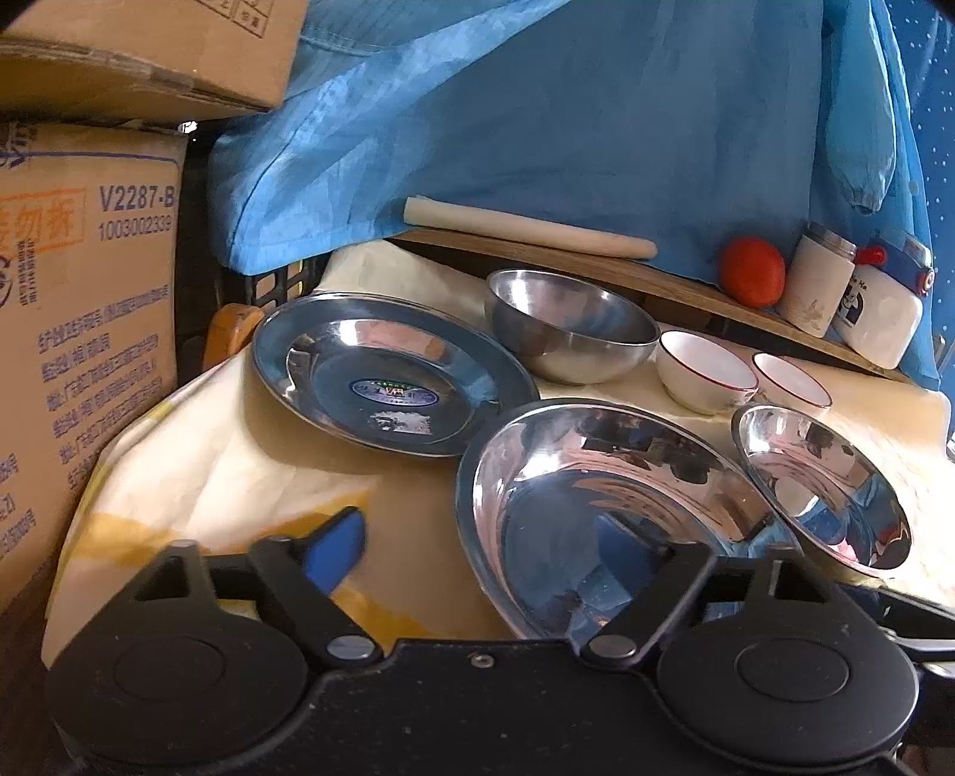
Measured side to side, is the steel bowl larger than 6.1 inches? Write 1 for yes and 0 for no.
0
Please determine how far apart the rolling pin near (526, 227) and the blue cloth near (537, 120) are. Answer in inches.
My estimate is 4.1 inches.
From the camera's point of view, which is nearer: the blue cloth or the flat steel plate?
The flat steel plate, by the look of it.
For the orange ball and the steel bowl, which is farther from the camera?
The orange ball sits farther back.
What's the depth of the rolling pin in this frame, in inches?
Depth: 13.5 inches.
